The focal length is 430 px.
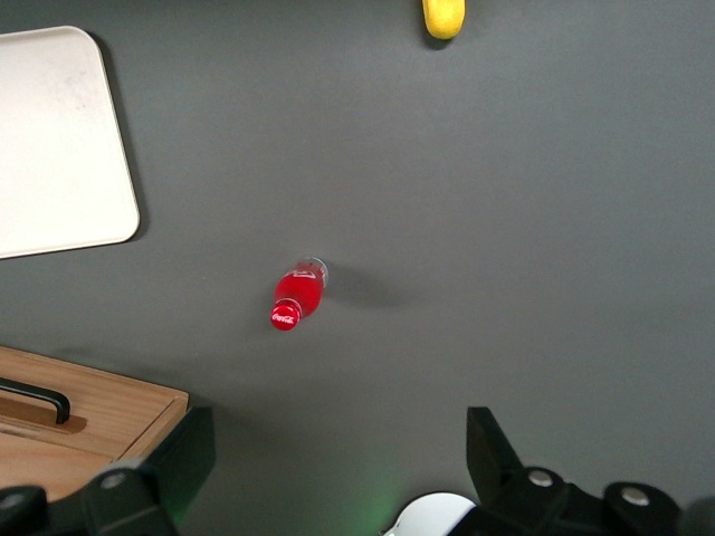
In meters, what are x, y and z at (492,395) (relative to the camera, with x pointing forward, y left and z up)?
(0.653, -0.197, -0.194)

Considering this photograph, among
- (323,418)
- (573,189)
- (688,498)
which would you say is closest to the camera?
(573,189)

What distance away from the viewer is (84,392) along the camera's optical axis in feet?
1.88

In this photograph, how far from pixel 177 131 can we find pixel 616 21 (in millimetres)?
592

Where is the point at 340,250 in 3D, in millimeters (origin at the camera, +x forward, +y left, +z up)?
(605, 31, 25)

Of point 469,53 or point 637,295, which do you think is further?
point 637,295

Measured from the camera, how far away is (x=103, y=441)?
1.622ft

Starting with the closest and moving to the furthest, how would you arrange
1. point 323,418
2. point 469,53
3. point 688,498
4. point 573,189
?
point 469,53, point 573,189, point 323,418, point 688,498

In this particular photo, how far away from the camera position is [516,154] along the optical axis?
0.58 meters

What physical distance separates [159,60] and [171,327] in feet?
1.19

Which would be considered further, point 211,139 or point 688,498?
point 688,498

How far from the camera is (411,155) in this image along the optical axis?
581 millimetres

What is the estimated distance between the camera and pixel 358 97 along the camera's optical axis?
56.5cm

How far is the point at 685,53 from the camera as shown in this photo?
563 mm

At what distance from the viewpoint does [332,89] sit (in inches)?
22.12

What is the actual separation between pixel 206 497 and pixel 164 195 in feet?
1.55

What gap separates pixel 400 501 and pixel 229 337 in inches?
14.91

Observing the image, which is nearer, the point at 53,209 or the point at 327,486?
the point at 53,209

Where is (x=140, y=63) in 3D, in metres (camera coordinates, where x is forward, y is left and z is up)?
(0.550, 0.287, 0.266)

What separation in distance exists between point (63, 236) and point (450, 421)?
0.62m

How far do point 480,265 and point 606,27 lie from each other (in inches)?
13.69

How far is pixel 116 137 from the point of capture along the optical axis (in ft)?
1.86

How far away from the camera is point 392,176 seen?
586 millimetres
